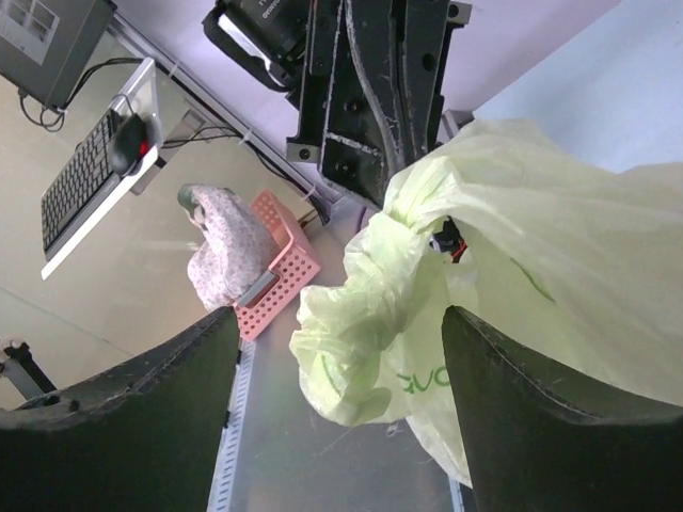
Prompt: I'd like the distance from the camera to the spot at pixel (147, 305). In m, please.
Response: Approximately 1.46 metres.

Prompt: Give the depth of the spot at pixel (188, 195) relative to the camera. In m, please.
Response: Approximately 0.82 metres.

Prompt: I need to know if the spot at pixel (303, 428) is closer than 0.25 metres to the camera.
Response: No.

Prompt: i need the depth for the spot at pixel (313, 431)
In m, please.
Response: Approximately 0.58 metres.

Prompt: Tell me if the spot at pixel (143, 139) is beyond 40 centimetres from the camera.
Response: Yes.

